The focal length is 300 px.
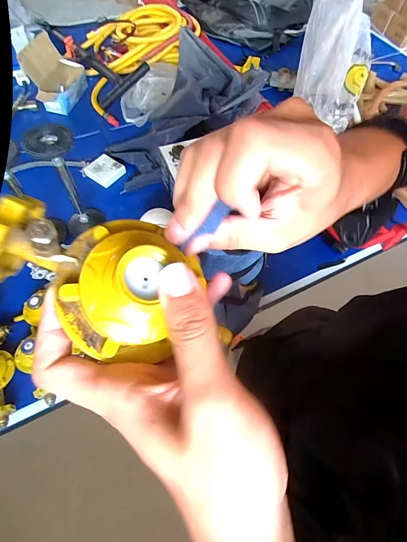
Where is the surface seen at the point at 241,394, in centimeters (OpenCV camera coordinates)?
(1.6, 5.2, 12.7)

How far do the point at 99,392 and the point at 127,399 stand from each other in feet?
0.050

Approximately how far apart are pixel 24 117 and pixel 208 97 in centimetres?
67.7

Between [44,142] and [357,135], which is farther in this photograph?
[44,142]

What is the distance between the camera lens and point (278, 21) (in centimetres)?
133.3

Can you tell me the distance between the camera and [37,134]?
0.610m

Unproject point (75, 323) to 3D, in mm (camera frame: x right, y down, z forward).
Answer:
(-66, 27, 157)

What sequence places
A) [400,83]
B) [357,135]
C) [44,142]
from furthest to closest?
[400,83]
[44,142]
[357,135]

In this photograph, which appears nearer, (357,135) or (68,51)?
(357,135)

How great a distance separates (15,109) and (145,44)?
55.0 centimetres

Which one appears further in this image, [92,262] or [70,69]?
[70,69]

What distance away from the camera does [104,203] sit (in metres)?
0.892

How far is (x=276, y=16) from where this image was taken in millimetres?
1324

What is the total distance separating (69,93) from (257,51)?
85.6 cm

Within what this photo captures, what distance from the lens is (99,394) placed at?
0.470ft

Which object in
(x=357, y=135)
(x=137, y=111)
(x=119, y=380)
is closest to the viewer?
(x=119, y=380)

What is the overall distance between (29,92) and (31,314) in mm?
1018

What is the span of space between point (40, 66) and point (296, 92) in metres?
0.904

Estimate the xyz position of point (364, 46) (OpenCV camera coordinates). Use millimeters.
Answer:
(559, -778, 1050)

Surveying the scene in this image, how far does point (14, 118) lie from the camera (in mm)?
1060

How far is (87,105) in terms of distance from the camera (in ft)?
3.744

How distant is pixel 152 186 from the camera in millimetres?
905

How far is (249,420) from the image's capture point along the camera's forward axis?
123mm
